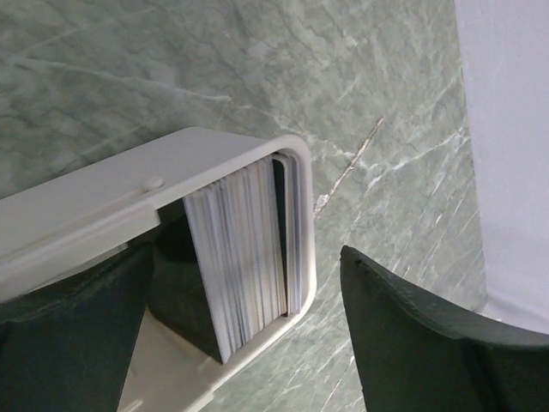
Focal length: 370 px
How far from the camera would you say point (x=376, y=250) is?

0.365 m

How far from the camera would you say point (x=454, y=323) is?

0.076 m

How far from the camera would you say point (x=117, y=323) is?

0.111 m

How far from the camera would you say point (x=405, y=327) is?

0.083 m

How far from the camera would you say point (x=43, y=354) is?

0.073 m

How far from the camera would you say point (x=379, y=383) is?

0.099 m

